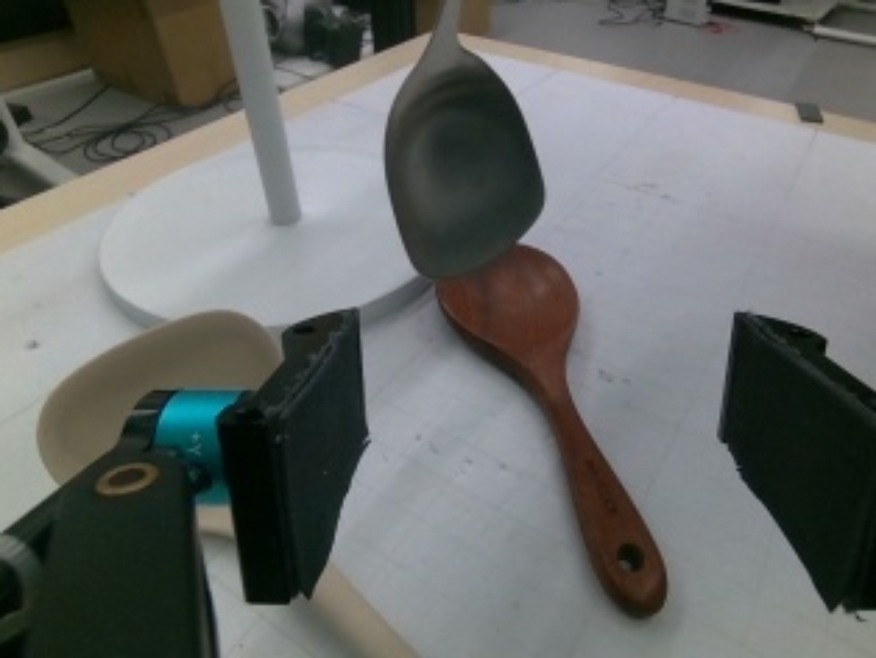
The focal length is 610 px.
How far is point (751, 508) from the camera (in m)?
0.242
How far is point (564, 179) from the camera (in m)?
0.442
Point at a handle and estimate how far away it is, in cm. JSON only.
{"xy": [617, 539], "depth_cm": 21.5}
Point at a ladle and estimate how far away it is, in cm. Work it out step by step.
Location: (458, 154)
Opposite edges: (386, 152), (517, 111)
Size in pixels = sqrt((517 - 386)^2 + (152 - 111)^2) = 137 px
Real size: about 5.2 cm
Distance from the camera = focal length * real size / size in pixels = 610 * 5.2 / 137 = 23.2 cm
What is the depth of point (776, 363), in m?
0.088
